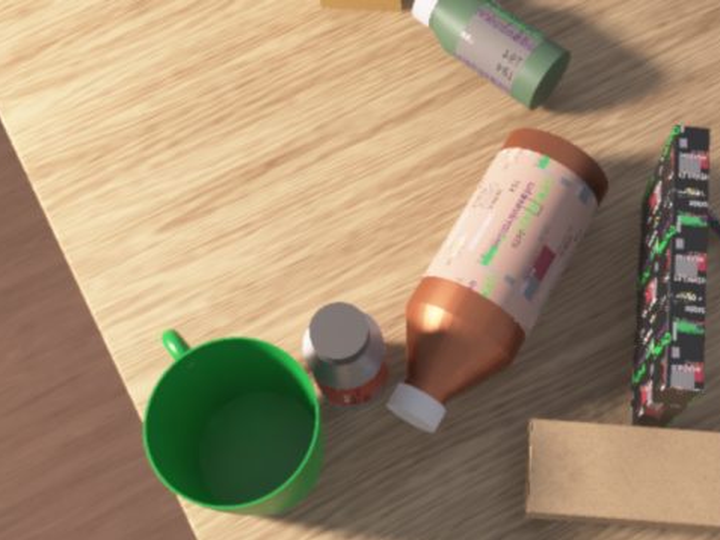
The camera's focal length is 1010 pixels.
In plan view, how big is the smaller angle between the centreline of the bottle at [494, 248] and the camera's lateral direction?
59°
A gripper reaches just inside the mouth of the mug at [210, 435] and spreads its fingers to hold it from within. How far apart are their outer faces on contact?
8.2cm
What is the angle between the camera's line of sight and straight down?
21°
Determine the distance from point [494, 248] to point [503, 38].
15.1cm
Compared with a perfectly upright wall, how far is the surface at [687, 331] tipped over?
90°
